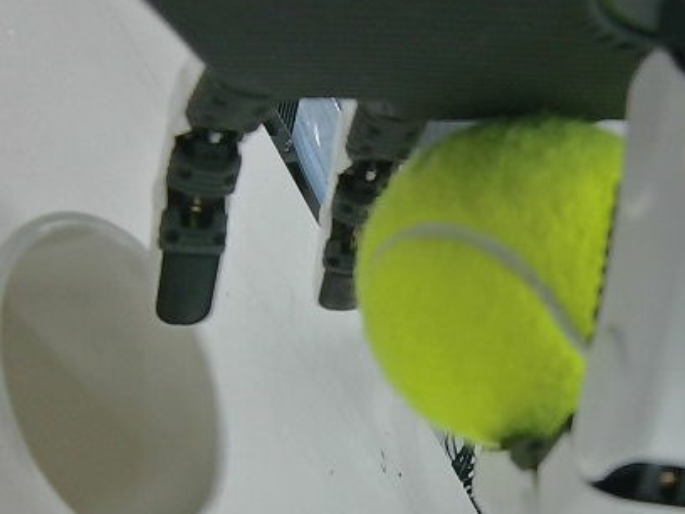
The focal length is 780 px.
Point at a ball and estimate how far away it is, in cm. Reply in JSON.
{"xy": [479, 291], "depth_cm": 10.9}
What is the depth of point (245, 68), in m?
0.102
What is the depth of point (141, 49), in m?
0.442
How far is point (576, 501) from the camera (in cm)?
9.0
